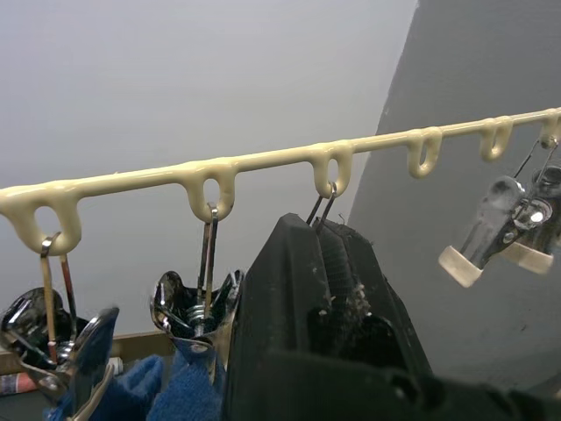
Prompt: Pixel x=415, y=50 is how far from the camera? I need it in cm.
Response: Looks like 72.8 cm.

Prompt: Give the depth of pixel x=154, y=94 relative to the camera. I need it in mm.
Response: Maybe 640 mm.

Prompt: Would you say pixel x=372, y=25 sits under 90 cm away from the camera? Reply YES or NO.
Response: YES

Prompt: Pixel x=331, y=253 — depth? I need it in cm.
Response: I'd estimate 7.8 cm.

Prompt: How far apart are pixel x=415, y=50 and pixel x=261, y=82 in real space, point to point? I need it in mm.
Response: About 336 mm apart.

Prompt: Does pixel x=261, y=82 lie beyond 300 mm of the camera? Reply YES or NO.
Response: YES

